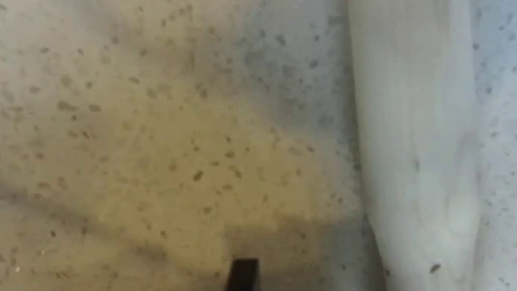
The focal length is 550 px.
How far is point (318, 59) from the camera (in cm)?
18.2
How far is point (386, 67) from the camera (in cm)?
15.4
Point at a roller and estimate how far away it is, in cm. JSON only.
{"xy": [418, 136], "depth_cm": 16.0}
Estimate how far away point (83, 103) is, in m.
0.173
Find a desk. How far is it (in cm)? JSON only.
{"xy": [82, 136], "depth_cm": 17.8}
